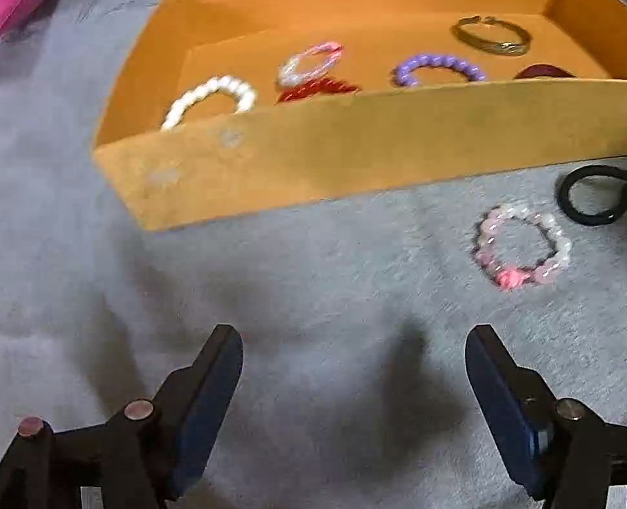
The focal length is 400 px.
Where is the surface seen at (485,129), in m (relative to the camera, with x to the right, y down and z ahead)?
(0.079, -0.057, 0.164)

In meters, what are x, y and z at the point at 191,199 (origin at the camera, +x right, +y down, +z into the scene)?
(-0.059, -0.025, 0.181)

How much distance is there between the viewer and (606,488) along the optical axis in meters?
0.05

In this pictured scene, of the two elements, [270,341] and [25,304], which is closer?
[270,341]

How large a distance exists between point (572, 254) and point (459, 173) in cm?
7.1

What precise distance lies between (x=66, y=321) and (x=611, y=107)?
1.016 ft

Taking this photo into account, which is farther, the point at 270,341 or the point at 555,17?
the point at 555,17

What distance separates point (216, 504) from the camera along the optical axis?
0.426 ft

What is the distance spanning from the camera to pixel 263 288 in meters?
0.18

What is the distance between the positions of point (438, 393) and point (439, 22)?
28.9cm

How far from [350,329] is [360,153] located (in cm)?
7.7

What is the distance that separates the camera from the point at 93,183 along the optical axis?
231mm

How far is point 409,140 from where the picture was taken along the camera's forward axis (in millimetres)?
166

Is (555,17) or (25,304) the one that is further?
(555,17)

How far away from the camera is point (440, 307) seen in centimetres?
16.0

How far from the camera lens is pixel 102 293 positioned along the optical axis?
187 millimetres

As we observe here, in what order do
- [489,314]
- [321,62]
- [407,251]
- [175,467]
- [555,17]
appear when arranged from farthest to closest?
[555,17] → [321,62] → [407,251] → [489,314] → [175,467]

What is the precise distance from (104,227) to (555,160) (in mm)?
262

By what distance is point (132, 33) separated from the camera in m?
0.35

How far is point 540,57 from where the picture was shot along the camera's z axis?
243mm

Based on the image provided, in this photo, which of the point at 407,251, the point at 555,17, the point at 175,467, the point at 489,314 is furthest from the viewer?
the point at 555,17

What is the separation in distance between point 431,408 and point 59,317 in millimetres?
189

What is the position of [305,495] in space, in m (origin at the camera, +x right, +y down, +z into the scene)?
(-0.005, 0.091, 0.129)
